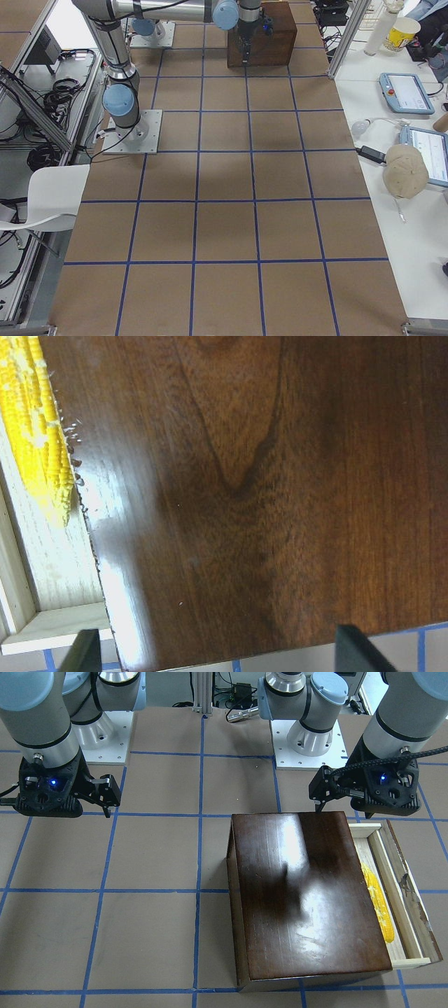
> Forward distance along the approach axis, fingertips to the corn seen at (29, 421)?
12.6cm
> Where does the corn seen at (29, 421) sit, left or right, with respect to the gripper?
left
> To point directly at the corn seen at (29, 421), which way does the arm need to shift in the wrist camera view, upward or downward?
up
